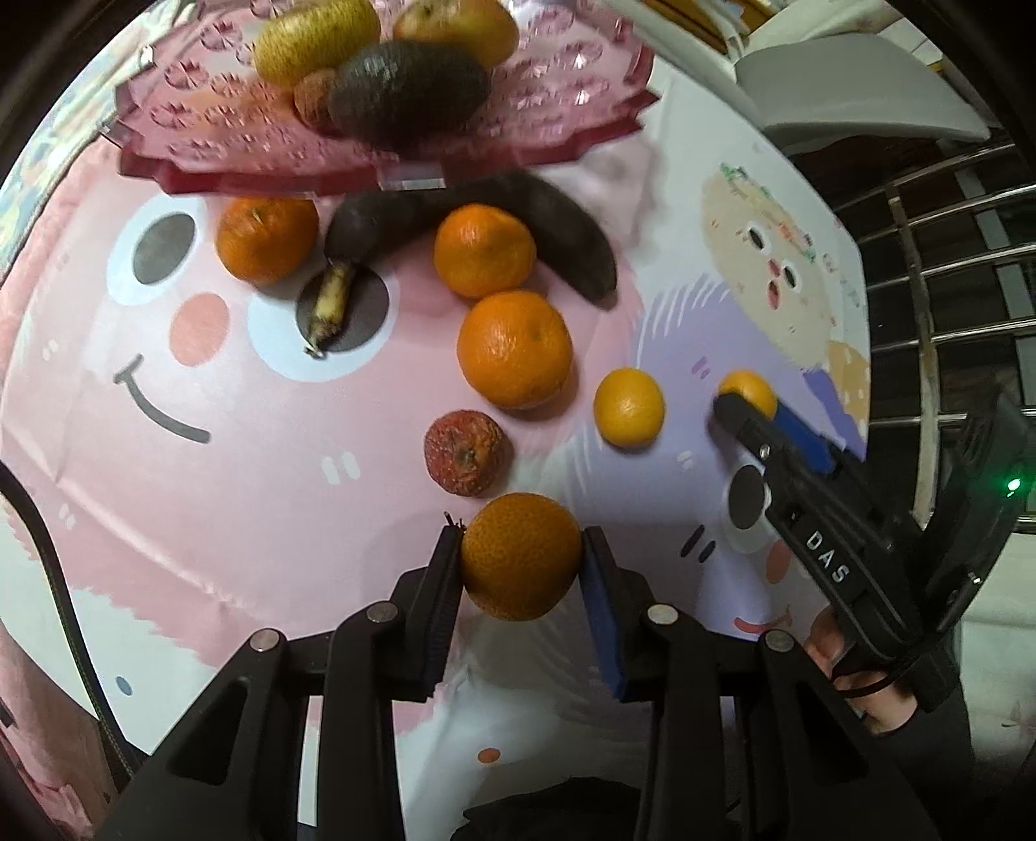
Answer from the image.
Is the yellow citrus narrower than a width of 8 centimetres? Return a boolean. true
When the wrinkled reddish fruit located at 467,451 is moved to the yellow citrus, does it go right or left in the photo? right
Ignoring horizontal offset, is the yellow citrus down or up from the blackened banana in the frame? down
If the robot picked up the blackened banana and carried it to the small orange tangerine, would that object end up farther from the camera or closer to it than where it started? closer
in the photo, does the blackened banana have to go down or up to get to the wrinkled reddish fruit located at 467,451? down
